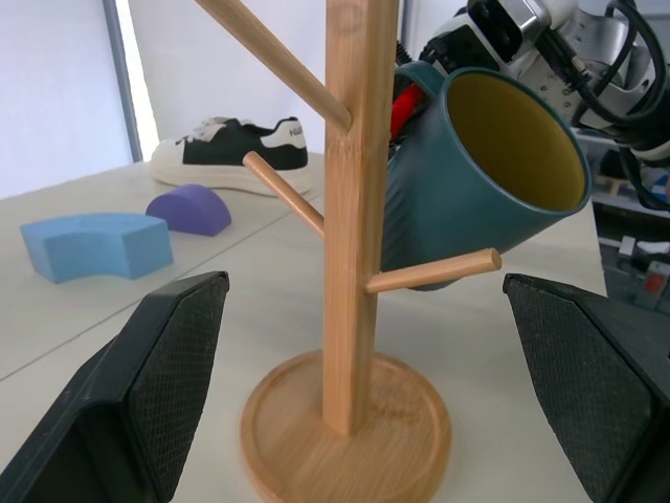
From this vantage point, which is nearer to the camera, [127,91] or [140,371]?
[140,371]

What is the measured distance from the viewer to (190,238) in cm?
49.5

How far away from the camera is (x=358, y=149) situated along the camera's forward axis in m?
0.163

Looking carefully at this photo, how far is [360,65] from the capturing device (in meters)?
0.150

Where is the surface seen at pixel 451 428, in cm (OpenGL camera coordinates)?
(7.3, -11.0, -25.7)

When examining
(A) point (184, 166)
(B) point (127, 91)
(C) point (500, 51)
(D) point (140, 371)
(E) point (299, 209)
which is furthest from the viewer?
(B) point (127, 91)

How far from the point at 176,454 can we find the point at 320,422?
186 millimetres

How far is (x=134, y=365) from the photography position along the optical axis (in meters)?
0.061

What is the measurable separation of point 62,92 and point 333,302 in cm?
94.6

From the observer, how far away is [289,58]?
0.133 metres

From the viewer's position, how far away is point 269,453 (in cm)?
22.4

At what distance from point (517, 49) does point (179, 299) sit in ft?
0.827

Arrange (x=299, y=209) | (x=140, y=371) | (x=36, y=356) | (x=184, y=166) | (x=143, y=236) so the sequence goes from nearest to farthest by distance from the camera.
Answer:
(x=140, y=371), (x=299, y=209), (x=36, y=356), (x=143, y=236), (x=184, y=166)

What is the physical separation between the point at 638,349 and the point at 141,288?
1.322 feet

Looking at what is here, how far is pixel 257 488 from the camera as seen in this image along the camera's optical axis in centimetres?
21.3

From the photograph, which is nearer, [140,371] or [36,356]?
[140,371]

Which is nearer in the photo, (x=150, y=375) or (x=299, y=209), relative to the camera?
(x=150, y=375)

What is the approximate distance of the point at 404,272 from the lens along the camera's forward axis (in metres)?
0.177

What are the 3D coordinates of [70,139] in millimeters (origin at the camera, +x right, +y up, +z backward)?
(-579, 250, -898)

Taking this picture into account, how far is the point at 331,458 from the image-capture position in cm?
22.3

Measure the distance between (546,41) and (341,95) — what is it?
173mm

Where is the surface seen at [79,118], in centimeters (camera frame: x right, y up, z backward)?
(-56.4, 29.8, -90.4)

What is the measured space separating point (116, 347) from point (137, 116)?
1.107 m
